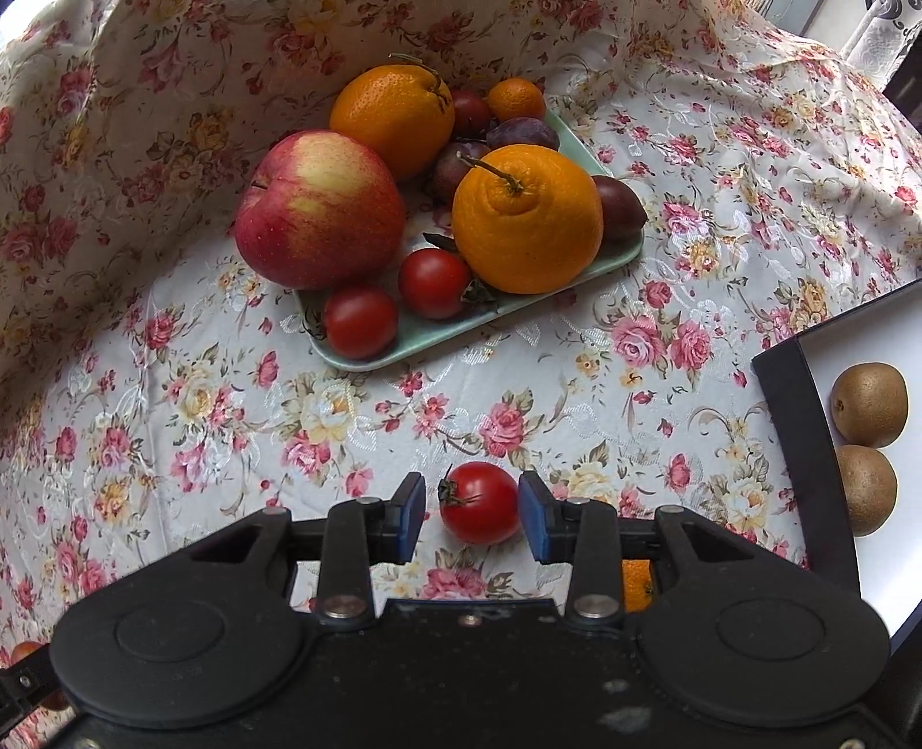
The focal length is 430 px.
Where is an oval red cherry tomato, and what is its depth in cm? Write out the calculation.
Location: (478, 498)
Endpoints: (476, 461), (481, 544)
Span in the image = √((481 - 476)² + (544 - 461)²) = 83 px
True span ≈ 3.0 cm
Depth = focal length × true span / span in the image = 430 × 3.0 / 83 = 15.5 cm
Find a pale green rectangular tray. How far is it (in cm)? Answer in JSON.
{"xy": [418, 334], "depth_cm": 19.6}
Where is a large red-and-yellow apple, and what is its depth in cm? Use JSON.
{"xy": [321, 216], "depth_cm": 14.5}
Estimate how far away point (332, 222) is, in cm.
14.8
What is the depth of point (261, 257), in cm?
15.3
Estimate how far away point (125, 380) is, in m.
0.19
